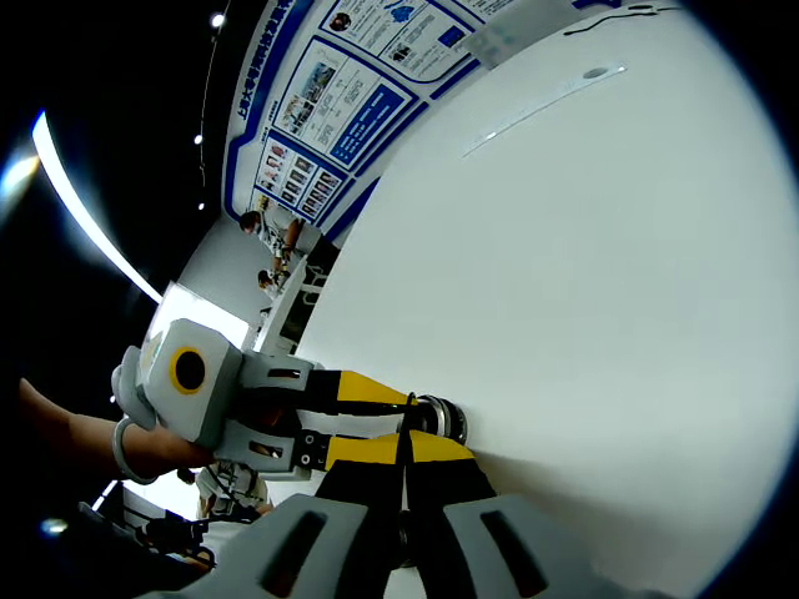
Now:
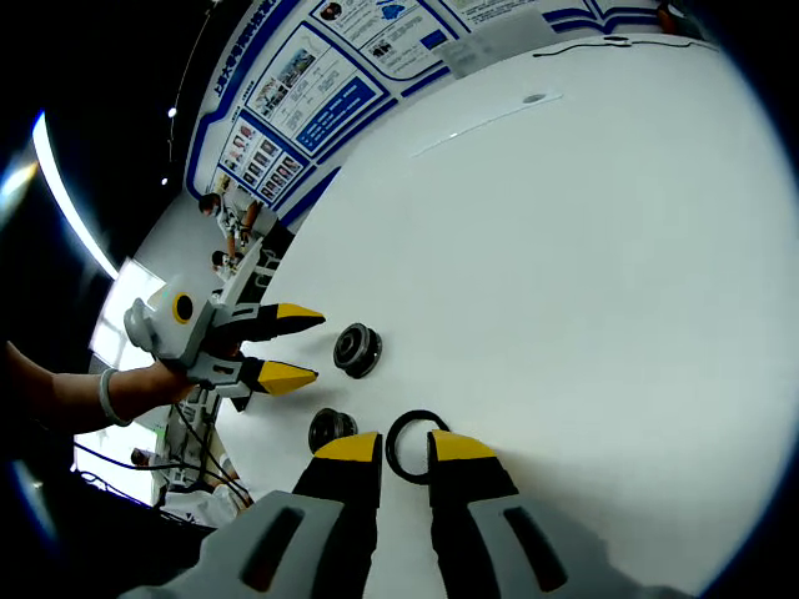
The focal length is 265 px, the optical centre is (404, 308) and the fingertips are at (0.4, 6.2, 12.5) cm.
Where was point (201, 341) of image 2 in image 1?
[224, 410]
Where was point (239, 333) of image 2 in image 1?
[283, 400]
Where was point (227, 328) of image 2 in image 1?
[264, 392]
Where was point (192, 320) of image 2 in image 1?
[207, 385]
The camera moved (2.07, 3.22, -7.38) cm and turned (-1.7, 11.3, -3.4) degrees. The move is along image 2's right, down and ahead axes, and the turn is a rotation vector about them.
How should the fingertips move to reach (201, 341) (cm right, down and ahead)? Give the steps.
In image 1: (224, 410)
Lens distortion: noticeable, but triangulation still works here
Without the rotation = (224, 410) rotated by (1.7, -11.3, 3.4) degrees = (130, 404)
Parallax in x = 130 - 201 = -71 px
Pixels from centre = 130 - 404 = -274 px
Depth = (focal length * move right - pixels from centre * move ahead) / parallax = (265 * 2.07 - (-274) * (-7.38)) / (-71) = (548.55 - 2022.12) / (-71) = -1473.57 / (-71) = 20.8 cm
Right of the camera: about -20.4 cm
Down from the camera: about 3.3 cm
From the fingertips = (right, down, depth) - fingertips = (-20.4, 3.3, 20.8) - (0.4, 6.2, 12.5) = (-20.8, -2.9, 8.3) cm
Between the fingers? no
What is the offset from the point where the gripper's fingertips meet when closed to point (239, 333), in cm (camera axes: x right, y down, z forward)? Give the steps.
In image 1: (283, 400)
Lens distortion: too large to triangulate
Depth by eye: about 23.1 cm
Right of the camera: about -16.8 cm
Down from the camera: about 2.6 cm
From the fingertips = (right, down, depth) - fingertips = (-16.8, 2.6, 23.1) - (0.4, 6.2, 12.5) = (-17.2, -3.6, 10.6) cm
Between the fingers? no
